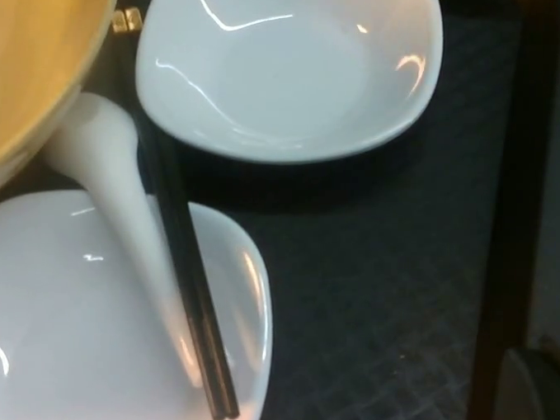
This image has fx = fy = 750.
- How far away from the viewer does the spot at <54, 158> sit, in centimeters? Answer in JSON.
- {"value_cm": 30.1}
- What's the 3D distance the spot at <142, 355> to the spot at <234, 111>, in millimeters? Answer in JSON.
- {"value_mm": 114}
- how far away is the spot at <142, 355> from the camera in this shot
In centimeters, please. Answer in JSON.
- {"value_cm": 27.2}
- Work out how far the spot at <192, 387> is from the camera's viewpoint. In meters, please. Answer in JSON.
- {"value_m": 0.260}
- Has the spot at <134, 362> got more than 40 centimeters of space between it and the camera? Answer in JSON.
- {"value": false}
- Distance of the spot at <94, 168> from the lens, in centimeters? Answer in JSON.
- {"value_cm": 28.8}
